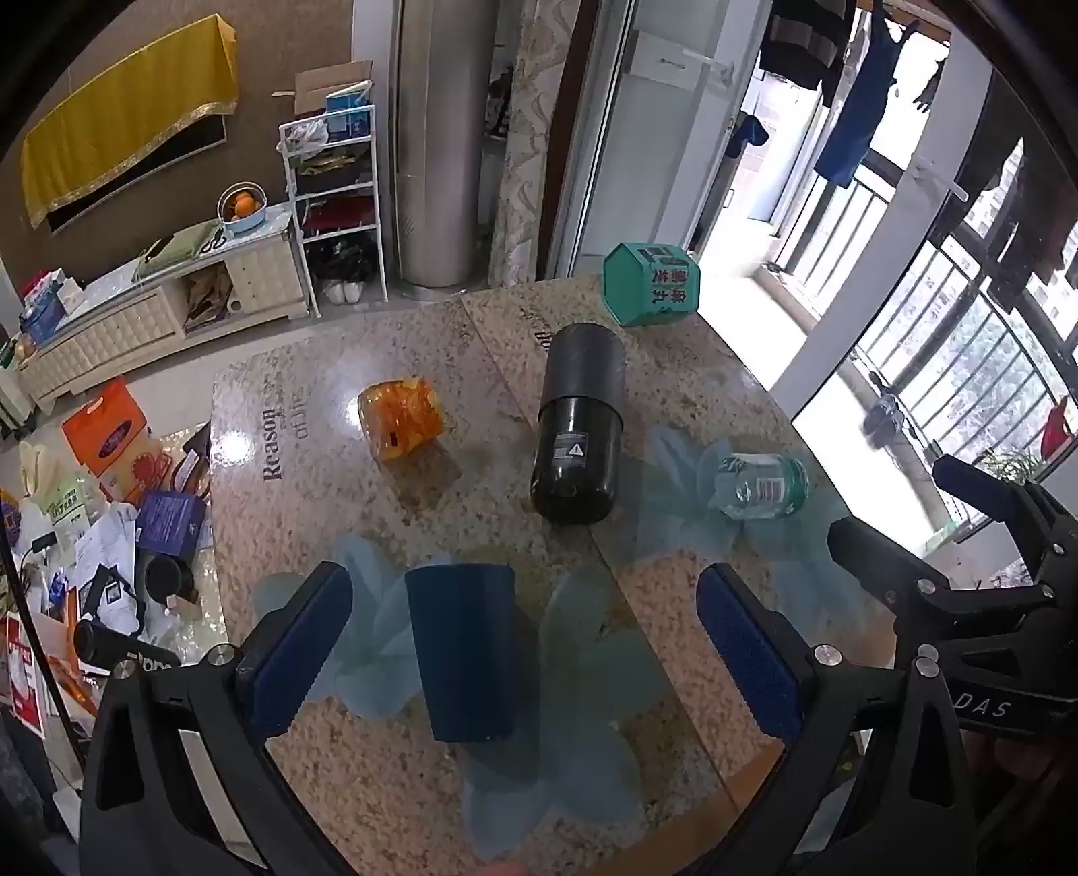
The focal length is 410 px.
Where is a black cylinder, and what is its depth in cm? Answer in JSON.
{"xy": [577, 422], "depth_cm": 32.2}
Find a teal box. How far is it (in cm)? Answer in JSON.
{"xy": [651, 284], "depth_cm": 43.6}
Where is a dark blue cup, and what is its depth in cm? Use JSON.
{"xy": [465, 651], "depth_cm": 22.7}
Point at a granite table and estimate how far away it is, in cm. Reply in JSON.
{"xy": [418, 796], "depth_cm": 21.2}
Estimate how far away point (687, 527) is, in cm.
36.3
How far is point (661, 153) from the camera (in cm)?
117.0
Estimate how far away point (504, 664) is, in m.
0.235
